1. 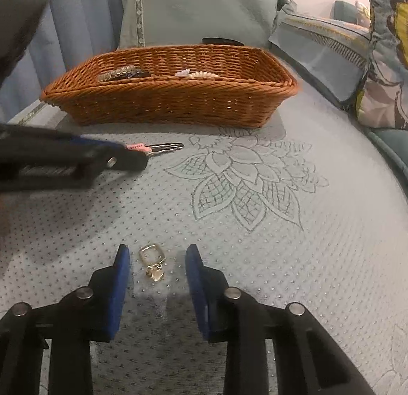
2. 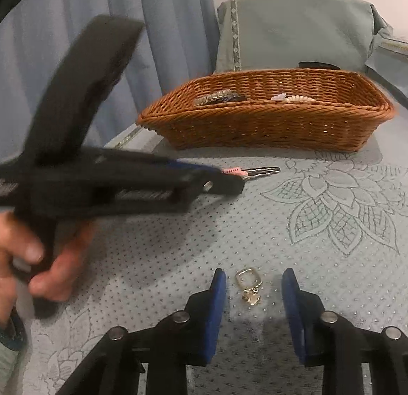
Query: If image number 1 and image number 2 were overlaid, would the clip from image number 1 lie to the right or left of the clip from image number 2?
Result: Left.
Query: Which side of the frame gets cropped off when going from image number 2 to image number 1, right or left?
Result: Left.
